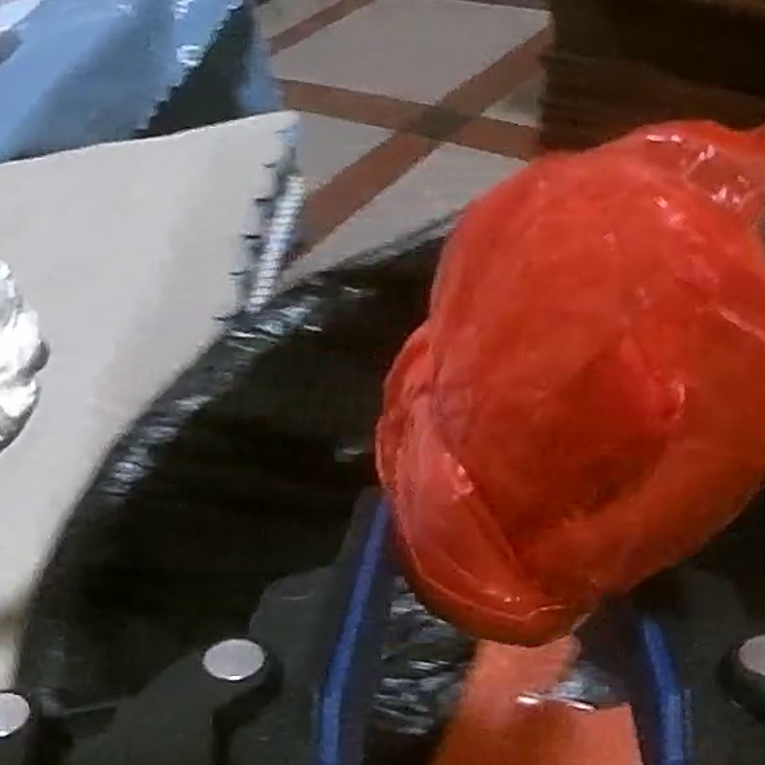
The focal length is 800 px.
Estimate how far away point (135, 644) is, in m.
0.225
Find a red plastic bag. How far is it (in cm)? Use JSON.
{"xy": [595, 394], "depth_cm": 7.5}
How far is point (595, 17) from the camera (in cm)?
115.9
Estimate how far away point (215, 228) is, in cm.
43.1
